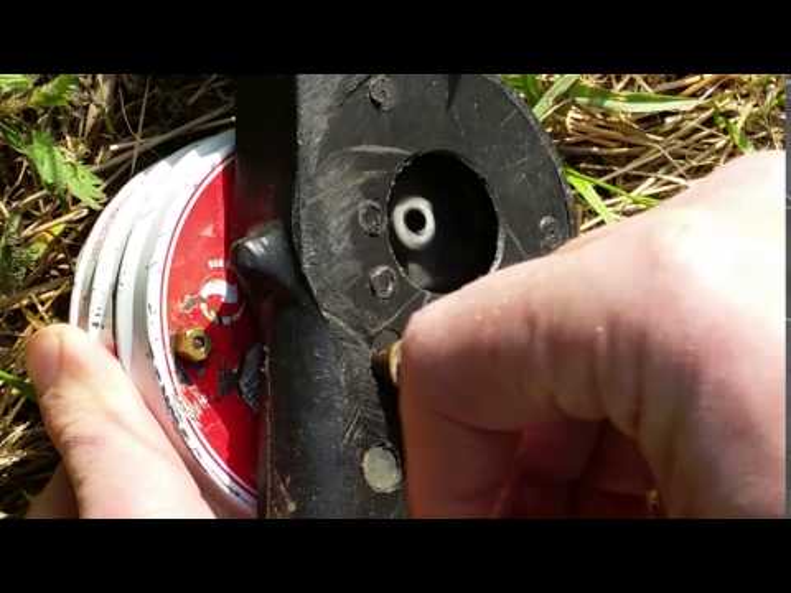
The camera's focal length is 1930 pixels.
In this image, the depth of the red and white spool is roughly 43.6cm.
